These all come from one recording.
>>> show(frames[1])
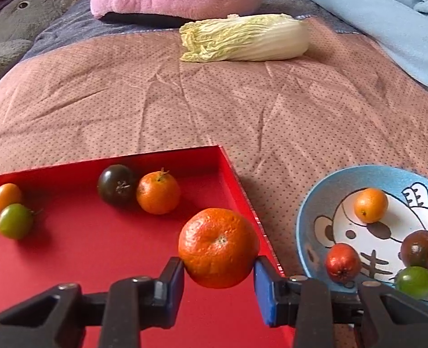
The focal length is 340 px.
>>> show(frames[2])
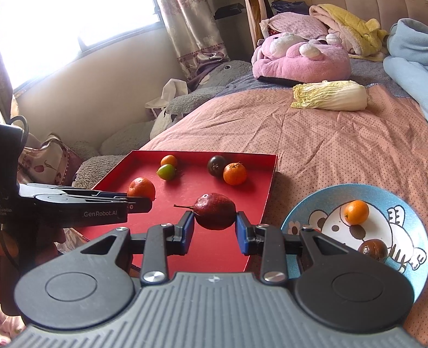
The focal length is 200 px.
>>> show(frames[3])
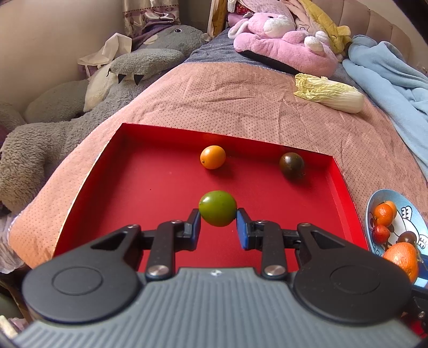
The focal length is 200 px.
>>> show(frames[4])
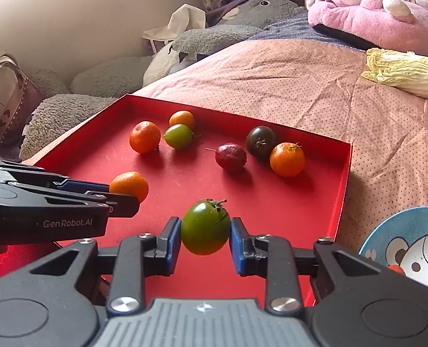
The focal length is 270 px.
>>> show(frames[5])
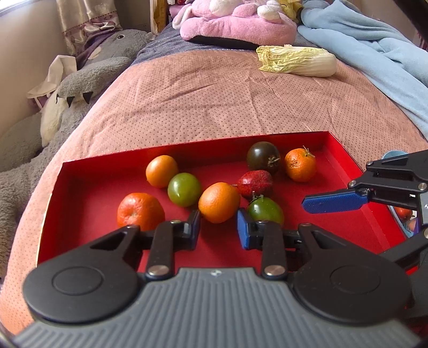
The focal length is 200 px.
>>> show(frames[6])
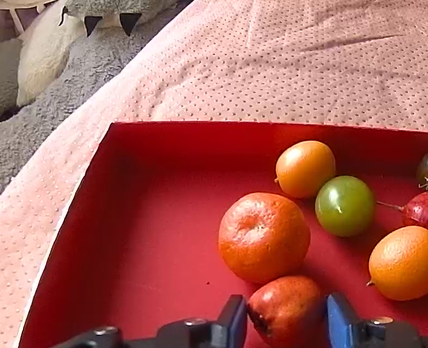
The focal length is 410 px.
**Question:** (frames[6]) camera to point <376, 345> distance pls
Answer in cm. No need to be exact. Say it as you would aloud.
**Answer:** Nine centimetres

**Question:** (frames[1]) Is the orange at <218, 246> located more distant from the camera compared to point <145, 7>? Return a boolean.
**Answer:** False

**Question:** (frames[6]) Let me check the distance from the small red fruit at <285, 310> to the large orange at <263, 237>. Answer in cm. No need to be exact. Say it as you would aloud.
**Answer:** Three centimetres

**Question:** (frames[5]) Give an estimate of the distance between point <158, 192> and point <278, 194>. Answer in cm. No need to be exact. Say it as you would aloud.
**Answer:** Twelve centimetres

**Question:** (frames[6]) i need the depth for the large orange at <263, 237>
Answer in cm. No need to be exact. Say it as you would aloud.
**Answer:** Seventeen centimetres

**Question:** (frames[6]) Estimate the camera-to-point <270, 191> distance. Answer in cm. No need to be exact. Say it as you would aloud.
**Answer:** Twenty-three centimetres

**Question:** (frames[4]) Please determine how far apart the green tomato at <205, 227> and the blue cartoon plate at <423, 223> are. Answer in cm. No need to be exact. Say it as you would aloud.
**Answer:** Twenty-three centimetres

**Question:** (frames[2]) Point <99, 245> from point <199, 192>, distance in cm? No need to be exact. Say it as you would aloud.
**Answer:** Twenty-seven centimetres

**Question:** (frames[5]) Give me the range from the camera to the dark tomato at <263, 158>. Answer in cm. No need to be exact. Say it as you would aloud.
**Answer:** Twenty centimetres

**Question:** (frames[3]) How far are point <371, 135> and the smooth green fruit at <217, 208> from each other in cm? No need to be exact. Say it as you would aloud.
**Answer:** Forty-eight centimetres

